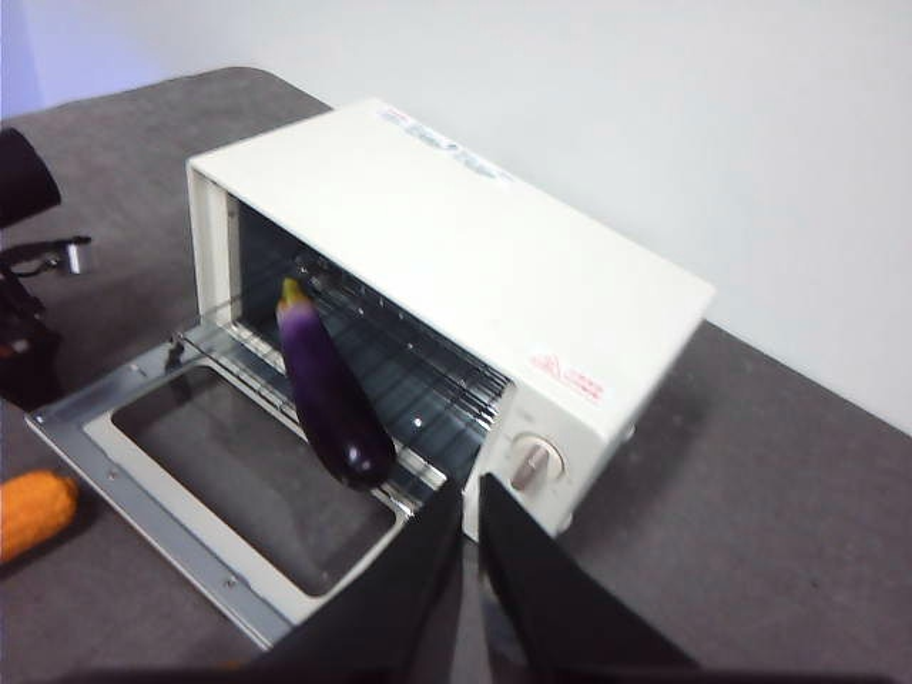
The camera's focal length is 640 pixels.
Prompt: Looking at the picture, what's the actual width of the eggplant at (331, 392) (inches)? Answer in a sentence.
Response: It measures about 1.8 inches.

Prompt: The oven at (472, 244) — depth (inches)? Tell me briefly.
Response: About 18.5 inches from the camera.

